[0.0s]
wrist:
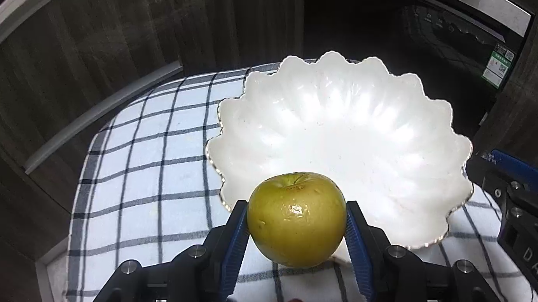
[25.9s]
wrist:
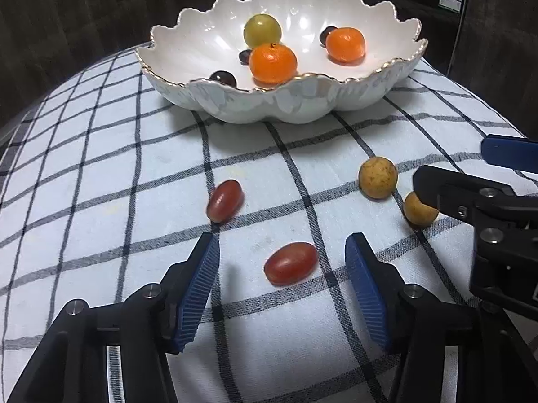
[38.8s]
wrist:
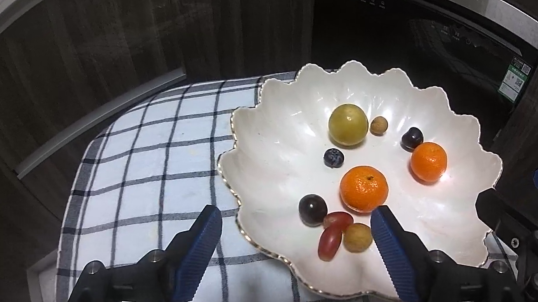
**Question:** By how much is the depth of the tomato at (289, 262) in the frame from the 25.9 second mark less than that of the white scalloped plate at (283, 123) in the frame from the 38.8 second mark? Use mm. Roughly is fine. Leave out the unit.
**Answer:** 148

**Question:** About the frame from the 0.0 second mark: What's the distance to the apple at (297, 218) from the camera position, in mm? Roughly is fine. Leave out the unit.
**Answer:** 90

